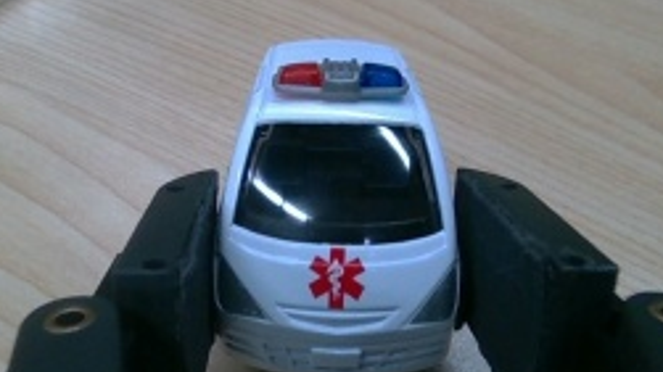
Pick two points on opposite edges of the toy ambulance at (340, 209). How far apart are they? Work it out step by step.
True size ≈ 3.3 cm
Endpoints: (223, 209), (450, 209)
Size in the image = 450 - 223 = 227 px
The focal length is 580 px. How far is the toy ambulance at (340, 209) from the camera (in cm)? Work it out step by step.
Depth = focal length · true size / size in the image = 580 · 3.3 / 227 = 8.4 cm
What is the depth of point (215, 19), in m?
0.177
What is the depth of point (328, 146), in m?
0.088
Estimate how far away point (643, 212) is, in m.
0.137
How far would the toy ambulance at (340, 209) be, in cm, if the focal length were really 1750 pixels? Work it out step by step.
Depth = focal length · true size / size in the image = 1750 · 3.3 / 227 = 25.4 cm
